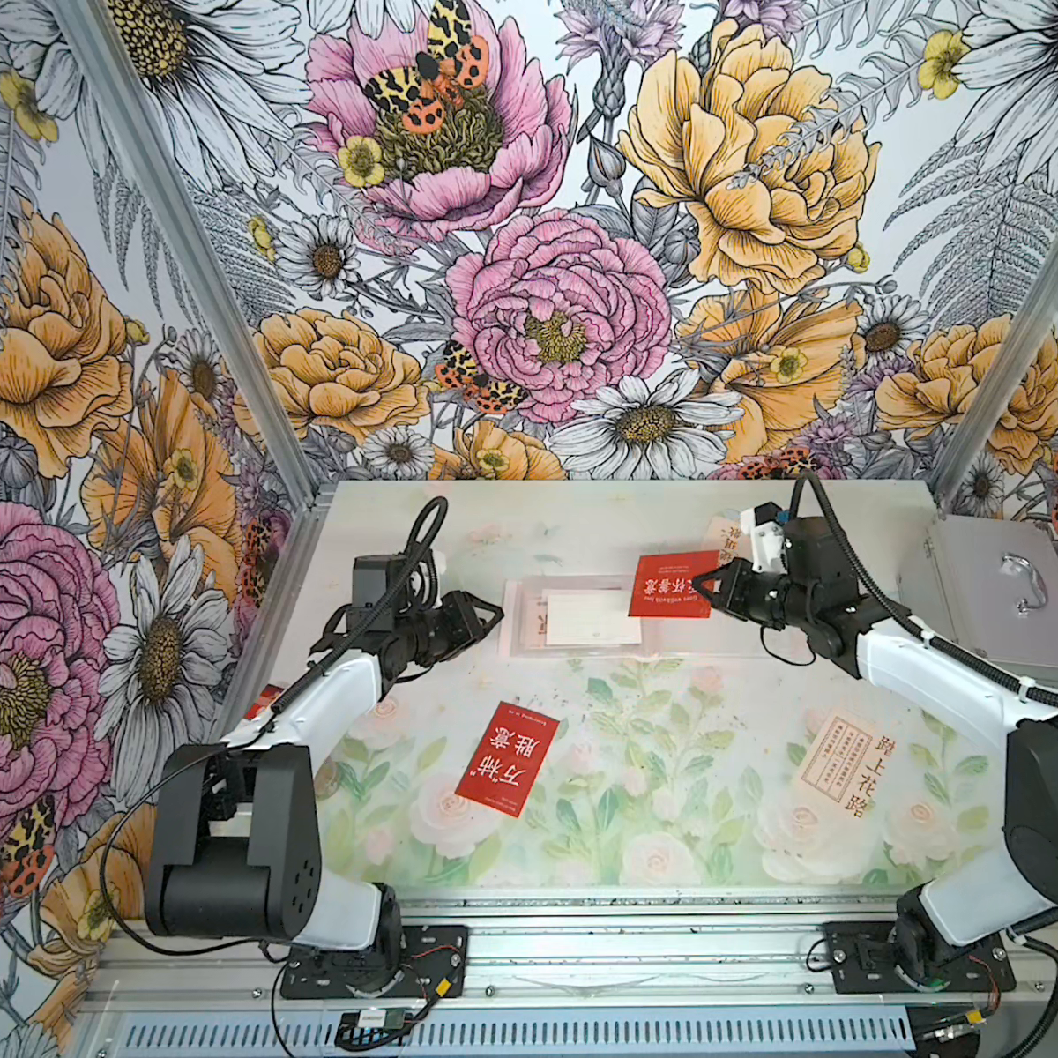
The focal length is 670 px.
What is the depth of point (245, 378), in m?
1.059
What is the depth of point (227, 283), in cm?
96.8
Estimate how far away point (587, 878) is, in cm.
81.7
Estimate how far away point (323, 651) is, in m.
0.643
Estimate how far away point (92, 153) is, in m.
0.751
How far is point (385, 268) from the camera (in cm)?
95.8
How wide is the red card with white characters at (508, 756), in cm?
9.4
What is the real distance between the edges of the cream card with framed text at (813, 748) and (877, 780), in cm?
9.0
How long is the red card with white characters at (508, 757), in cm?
13.6
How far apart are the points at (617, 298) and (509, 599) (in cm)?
49.4
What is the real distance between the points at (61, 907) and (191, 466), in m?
0.544
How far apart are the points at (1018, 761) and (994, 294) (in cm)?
80.3
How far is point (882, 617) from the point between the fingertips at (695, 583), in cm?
28.4
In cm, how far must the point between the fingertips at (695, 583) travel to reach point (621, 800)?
30.0
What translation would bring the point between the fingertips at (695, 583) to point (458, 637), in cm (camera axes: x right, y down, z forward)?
-29.7, 6.2, -8.1
